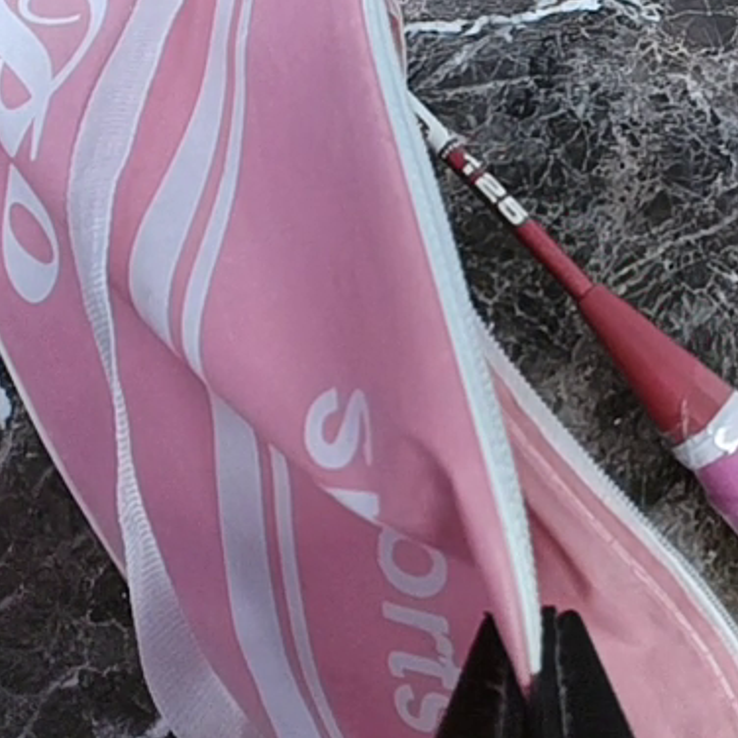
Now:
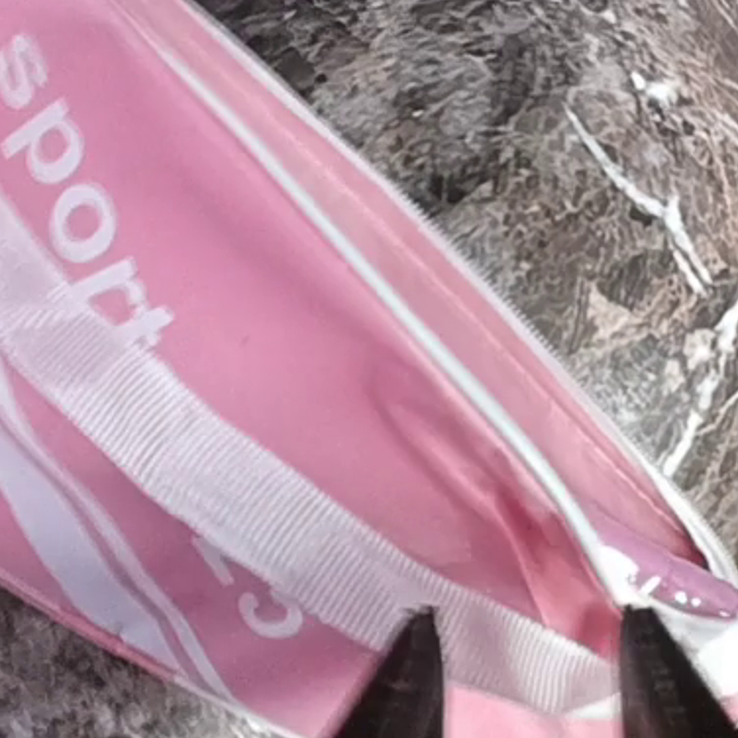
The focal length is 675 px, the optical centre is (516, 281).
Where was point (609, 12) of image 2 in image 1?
out of view
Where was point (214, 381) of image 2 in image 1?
hidden
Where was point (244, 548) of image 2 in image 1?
out of view
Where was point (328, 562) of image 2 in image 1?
out of view
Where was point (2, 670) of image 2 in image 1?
out of view
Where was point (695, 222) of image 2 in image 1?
out of view
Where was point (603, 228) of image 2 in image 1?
out of view
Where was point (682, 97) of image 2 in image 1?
out of view
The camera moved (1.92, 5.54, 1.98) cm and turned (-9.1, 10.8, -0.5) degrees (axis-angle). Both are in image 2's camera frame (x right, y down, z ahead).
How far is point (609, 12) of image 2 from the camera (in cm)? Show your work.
Match in image 1: out of view, so can't triangulate
Estimated depth ≈ 21.2 cm
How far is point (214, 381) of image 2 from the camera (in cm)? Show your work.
Match in image 1: hidden, so can't triangulate
Estimated depth ≈ 12.3 cm
